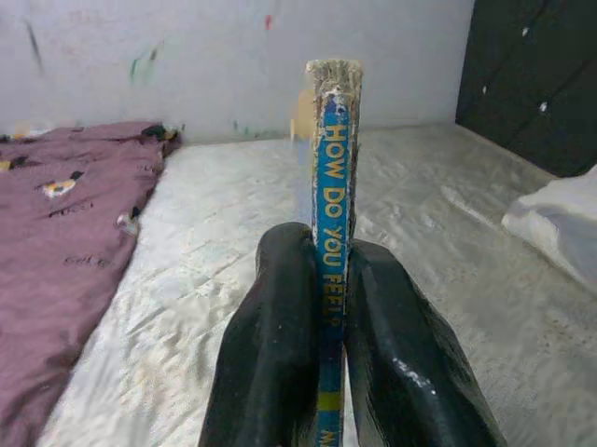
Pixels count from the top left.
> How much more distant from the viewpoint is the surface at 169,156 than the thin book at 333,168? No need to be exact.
1195 millimetres
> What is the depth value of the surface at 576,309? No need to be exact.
613 millimetres
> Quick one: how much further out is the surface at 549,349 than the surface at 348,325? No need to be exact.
462 millimetres
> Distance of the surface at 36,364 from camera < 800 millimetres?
yep
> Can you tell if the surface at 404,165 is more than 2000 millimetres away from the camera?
nope
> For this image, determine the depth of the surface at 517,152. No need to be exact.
1159 millimetres
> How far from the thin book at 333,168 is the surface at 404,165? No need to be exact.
1117 millimetres
